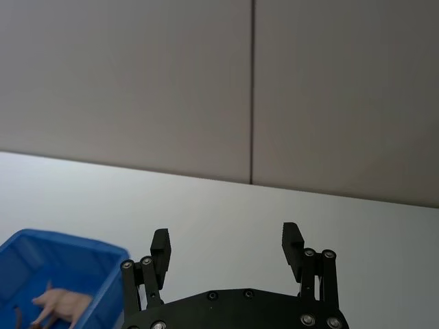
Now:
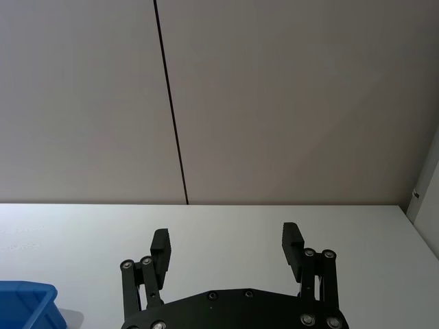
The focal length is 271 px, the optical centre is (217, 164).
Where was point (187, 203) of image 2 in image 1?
[250, 182]
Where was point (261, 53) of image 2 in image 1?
[370, 21]
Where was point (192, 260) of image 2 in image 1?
[257, 243]
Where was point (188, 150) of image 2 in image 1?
[262, 127]
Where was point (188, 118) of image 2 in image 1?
[268, 93]
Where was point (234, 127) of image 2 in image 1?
[318, 107]
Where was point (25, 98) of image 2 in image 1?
[102, 59]
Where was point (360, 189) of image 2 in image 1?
out of view
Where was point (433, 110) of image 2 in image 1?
out of view
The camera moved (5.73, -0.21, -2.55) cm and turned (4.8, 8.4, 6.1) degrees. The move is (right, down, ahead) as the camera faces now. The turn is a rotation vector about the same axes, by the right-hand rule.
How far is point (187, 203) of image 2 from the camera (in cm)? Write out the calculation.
In image 1: (250, 182)
Lens distortion: small
With the camera's turn undone = (250, 182) rotated by (-4.8, -8.4, -6.1) degrees = (213, 203)
Shift in x = 213 - 187 = 26 px
Pixels from centre = 213 - 217 = -4 px
Depth = (focal length * move right - pixels from centre * move ahead) / shift = (271 * 5.73 - (-4) * (-2.55)) / 26 = (1552.83 - 10.2) / 26 = 1542.63 / 26 = 59.3 cm
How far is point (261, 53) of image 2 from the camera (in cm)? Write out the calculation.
In image 1: (370, 21)
Lens distortion: small
With the camera's turn undone = (370, 21) rotated by (-4.8, -8.4, -6.1) degrees = (304, 45)
Shift in x = 304 - 261 = 43 px
Pixels from centre = 304 - 217 = 87 px
Depth = (focal length * move right - pixels from centre * move ahead) / shift = (271 * 5.73 - 87 * (-2.55)) / 43 = (1552.83 - (-221.85)) / 43 = 1774.68 / 43 = 41.3 cm
